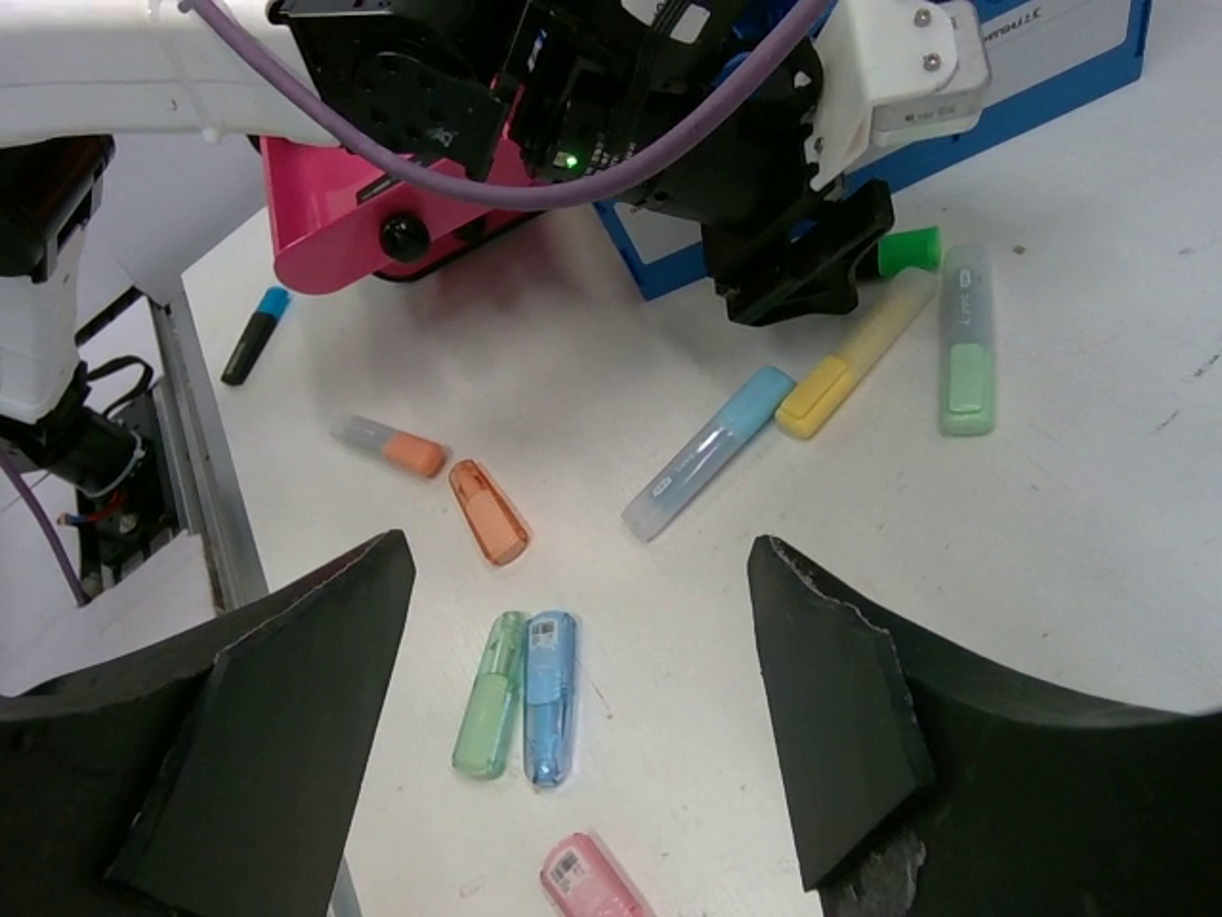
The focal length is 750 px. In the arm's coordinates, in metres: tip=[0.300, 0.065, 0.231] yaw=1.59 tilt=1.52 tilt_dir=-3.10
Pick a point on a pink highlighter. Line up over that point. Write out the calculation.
Pink highlighter: at (579, 877)
Going straight down, the gripper lands at: (790, 791)
Offset right in the image ≈ -0.091 m
Offset up in the image ≈ -0.029 m
Image right, in the arm's axes = (cos(yaw), sin(yaw)) = (cos(1.59), sin(1.59)) = (-0.019, 1.000)
Image up, in the arm's axes = (-sin(yaw), cos(yaw)) = (-1.000, -0.019)
Move = offset right · image right + offset up · image up = -0.091 · (-0.019, 1.000) + (-0.029) · (-1.000, -0.019) = (0.031, -0.090) m
Target = tip + move = (0.300, 0.065) + (0.031, -0.090) = (0.331, -0.025) m
Length of the move = √(0.031² + (-0.090)²) = 0.095 m
Already lined up (within 0.02 m)? 0.095 ≥ 0.02, so no
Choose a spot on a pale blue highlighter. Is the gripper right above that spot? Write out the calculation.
Pale blue highlighter: at (554, 629)
Going straight down, the gripper lands at: (790, 791)
Offset right in the image ≈ -0.107 m
Offset up in the image ≈ 0.085 m
Image right, in the arm's axes = (cos(yaw), sin(yaw)) = (cos(1.59), sin(1.59)) = (-0.019, 1.000)
Image up, in the arm's axes = (-sin(yaw), cos(yaw)) = (-1.000, -0.019)
Move = offset right · image right + offset up · image up = -0.107 · (-0.019, 1.000) + 0.085 · (-1.000, -0.019) = (-0.083, -0.109) m
Target = tip + move = (0.300, 0.065) + (-0.083, -0.109) = (0.217, -0.044) m
Length of the move = √((-0.083)² + (-0.109)²) = 0.137 m
Lined up (within 0.02 m)? 0.137 ≥ 0.02, so no
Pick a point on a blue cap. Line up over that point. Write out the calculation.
Blue cap: at (753, 405)
Going straight down, the gripper lands at: (790, 791)
Offset right in the image ≈ 0.010 m (measured in the arm's xy plane; from this camera angle, the point appears left of the landing spot)
Offset up in the image ≈ 0.192 m
Image right, in the arm's axes = (cos(yaw), sin(yaw)) = (cos(1.59), sin(1.59)) = (-0.019, 1.000)
Image up, in the arm's axes = (-sin(yaw), cos(yaw)) = (-1.000, -0.019)
Move = offset right · image right + offset up · image up = 0.010 · (-0.019, 1.000) + 0.192 · (-1.000, -0.019) = (-0.192, 0.006) m
Target = tip + move = (0.300, 0.065) + (-0.192, 0.006) = (0.108, 0.071) m
Length of the move = √((-0.192)² + 0.006²) = 0.192 m
Already lined up (within 0.02 m)? 0.192 ≥ 0.02, so no
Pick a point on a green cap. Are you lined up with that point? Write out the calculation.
Green cap: at (902, 249)
Going straight down, the gripper lands at: (790, 791)
Offset right in the image ≈ 0.104 m
Offset up in the image ≈ 0.273 m
Image right, in the arm's axes = (cos(yaw), sin(yaw)) = (cos(1.59), sin(1.59)) = (-0.019, 1.000)
Image up, in the arm's axes = (-sin(yaw), cos(yaw)) = (-1.000, -0.019)
Move = offset right · image right + offset up · image up = 0.104 · (-0.019, 1.000) + 0.273 · (-1.000, -0.019) = (-0.275, 0.099) m
Target = tip + move = (0.300, 0.065) + (-0.275, 0.099) = (0.025, 0.164) m
Length of the move = √((-0.275)² + 0.099²) = 0.292 m
Lined up (within 0.02 m)? 0.292 ≥ 0.02, so no
